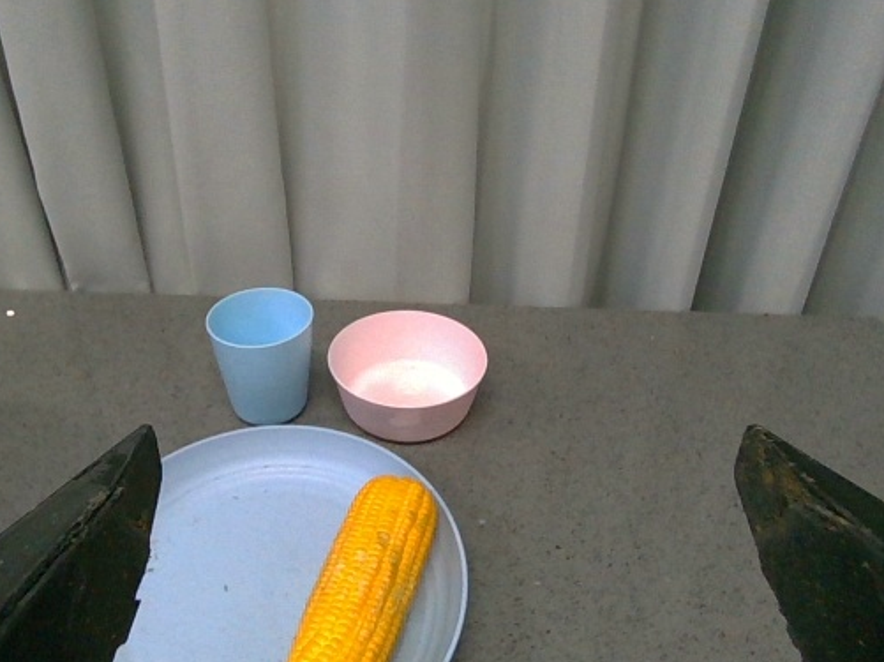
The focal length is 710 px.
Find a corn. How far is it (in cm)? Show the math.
Pixel: (362, 595)
Edges: (318, 580), (408, 611)
Apparent span = √((408 − 318)² + (611 − 580)²) = 95 px
True span ≈ 4.9 cm
Distance from the camera = focal length × true span ÷ apparent span = 710 × 4.9 ÷ 95 = 36.6 cm
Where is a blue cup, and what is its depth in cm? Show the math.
Pixel: (260, 329)
Edges: (216, 356), (309, 356)
Apparent span = 309 − 216 = 93 px
True span ≈ 6.6 cm
Distance from the camera = focal length × true span ÷ apparent span = 710 × 6.6 ÷ 93 = 50.4 cm
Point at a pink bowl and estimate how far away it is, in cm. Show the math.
Pixel: (404, 366)
Edges: (334, 376), (482, 376)
Apparent span = 482 − 334 = 148 px
True span ≈ 11.4 cm
Distance from the camera = focal length × true span ÷ apparent span = 710 × 11.4 ÷ 148 = 54.7 cm
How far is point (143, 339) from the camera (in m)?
0.629
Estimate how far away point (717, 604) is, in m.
0.398
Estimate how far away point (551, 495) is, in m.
0.469
